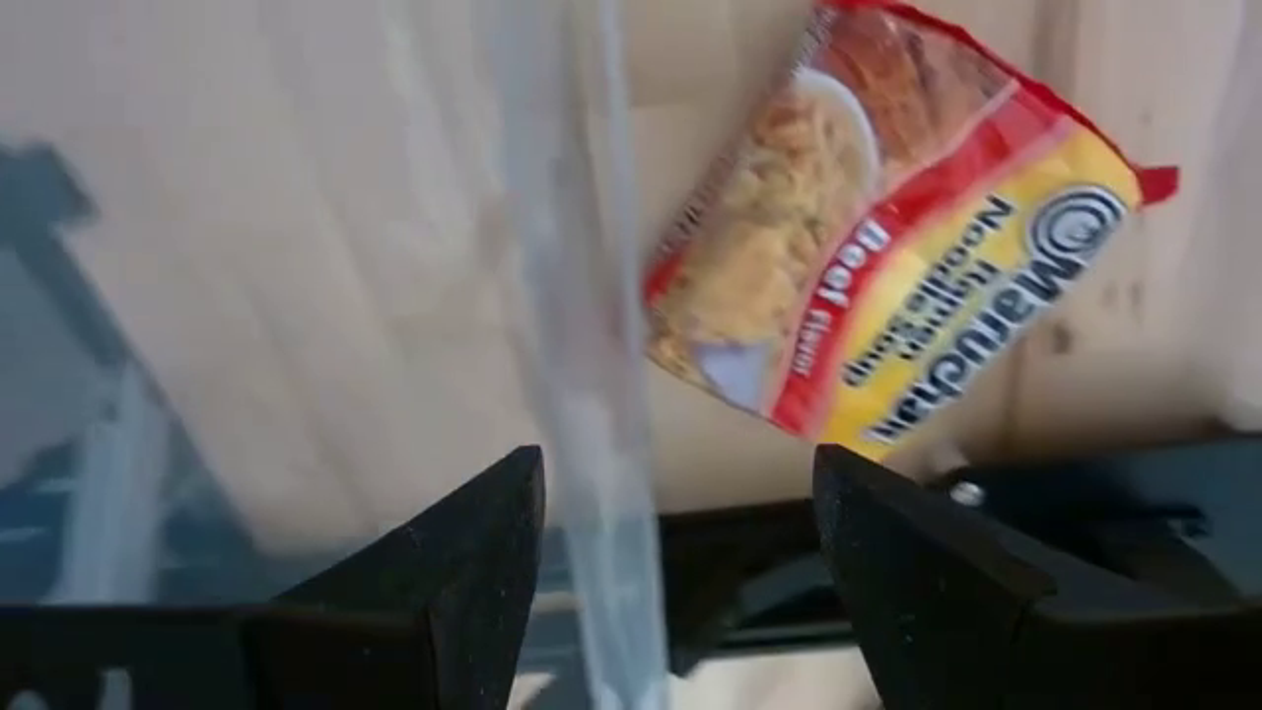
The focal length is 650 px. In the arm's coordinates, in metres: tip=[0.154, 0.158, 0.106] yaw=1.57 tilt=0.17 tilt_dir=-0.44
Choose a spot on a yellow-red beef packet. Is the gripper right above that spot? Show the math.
Yellow-red beef packet: at (917, 196)
Spot straight below the gripper: (686, 256)
Offset right in the picture ≈ 0.061 m
Offset up in the picture ≈ 0.023 m
Picture right, in the arm's axes = (cos(yaw), sin(yaw)) = (cos(1.57), sin(1.57)) = (0.001, 1.000)
Picture up, in the arm's axes = (-sin(yaw), cos(yaw)) = (-1.000, 0.001)
Move = offset right × picture right + offset up × picture up = 0.061 × (0.001, 1.000) + 0.023 × (-1.000, 0.001) = (-0.023, 0.061) m
Goal = tip + move = (0.154, 0.158) + (-0.023, 0.061) = (0.131, 0.219) m
Length of the move = √((-0.023)² + 0.061²) = 0.065 m
Lined up (within 0.02 m)? 0.065 ≥ 0.02, so no
